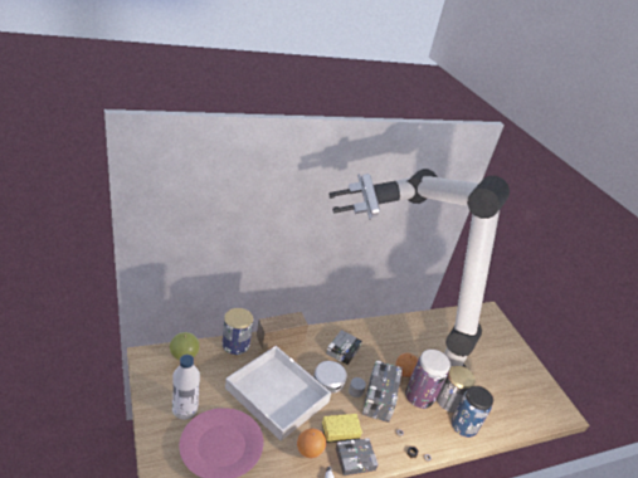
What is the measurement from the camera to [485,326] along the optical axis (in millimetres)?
1739

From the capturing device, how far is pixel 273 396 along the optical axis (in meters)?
1.392

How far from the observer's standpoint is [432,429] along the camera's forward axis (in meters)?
1.390

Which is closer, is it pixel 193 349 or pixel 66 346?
pixel 193 349

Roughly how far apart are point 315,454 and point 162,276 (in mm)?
769

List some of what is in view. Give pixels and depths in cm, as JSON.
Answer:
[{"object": "box", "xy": [356, 457], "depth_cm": 126.4}, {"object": "can", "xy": [454, 388], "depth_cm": 138.7}, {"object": "plate", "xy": [220, 444], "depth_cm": 126.3}]

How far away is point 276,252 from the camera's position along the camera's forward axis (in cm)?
180.8

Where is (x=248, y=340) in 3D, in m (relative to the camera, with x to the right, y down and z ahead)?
(-0.186, 0.269, 1.471)

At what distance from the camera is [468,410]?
4.368 feet

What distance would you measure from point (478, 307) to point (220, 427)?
2.275 ft

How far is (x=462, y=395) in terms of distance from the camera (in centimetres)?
139.6

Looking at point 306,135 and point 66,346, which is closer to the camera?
point 306,135

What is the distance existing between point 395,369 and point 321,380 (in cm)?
19.8

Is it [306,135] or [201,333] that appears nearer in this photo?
[306,135]

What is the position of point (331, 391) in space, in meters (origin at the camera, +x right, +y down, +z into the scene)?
(0.033, 0.396, 1.424)

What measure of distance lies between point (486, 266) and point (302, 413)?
0.578 metres

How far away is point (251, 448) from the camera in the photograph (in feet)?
4.134

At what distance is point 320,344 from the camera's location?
1.565 meters
